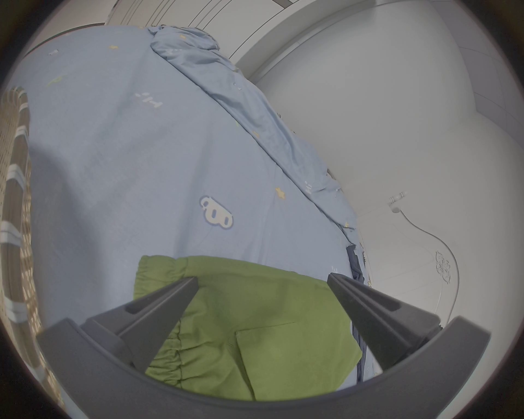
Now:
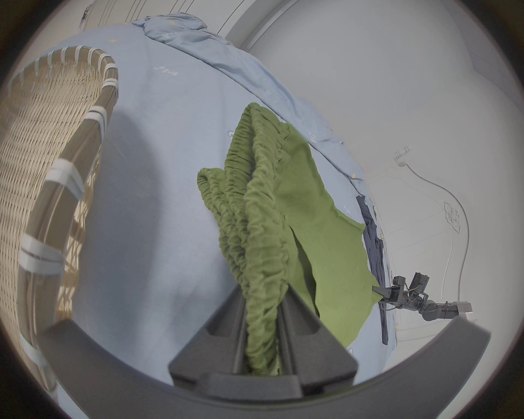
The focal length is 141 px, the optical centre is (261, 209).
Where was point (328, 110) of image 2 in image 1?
[328, 150]
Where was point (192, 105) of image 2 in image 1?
[161, 159]
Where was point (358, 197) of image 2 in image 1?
[348, 247]
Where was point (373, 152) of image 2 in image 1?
[368, 195]
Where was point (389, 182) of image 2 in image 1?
[381, 228]
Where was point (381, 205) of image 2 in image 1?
[371, 251]
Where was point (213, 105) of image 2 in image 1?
[190, 156]
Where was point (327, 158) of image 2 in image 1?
[321, 208]
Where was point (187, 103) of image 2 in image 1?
[156, 155]
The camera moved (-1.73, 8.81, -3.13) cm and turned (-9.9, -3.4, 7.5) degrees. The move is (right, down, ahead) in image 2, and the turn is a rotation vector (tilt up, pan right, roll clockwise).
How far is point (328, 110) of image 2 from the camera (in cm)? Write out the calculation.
Match in image 1: (328, 150)
Lens distortion: too large to triangulate
Depth by eye ≈ 115.2 cm
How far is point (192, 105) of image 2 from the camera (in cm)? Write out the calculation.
Match in image 1: (161, 159)
Lens distortion: too large to triangulate
Depth by eye ≈ 17.2 cm
